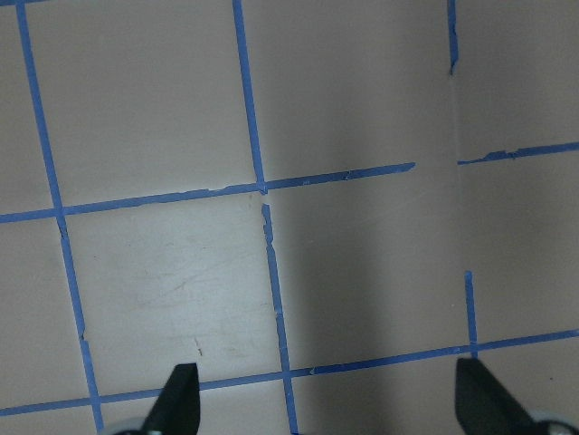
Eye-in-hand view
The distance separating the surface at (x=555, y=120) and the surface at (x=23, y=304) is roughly 68.1 cm.
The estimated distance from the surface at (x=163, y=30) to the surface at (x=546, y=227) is 51.7 cm.
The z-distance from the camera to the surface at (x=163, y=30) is 47.3 cm.
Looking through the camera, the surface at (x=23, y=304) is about 50.6 cm away.
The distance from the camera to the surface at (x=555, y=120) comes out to 50.5 cm.
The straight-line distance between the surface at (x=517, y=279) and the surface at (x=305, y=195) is 29.0 cm.
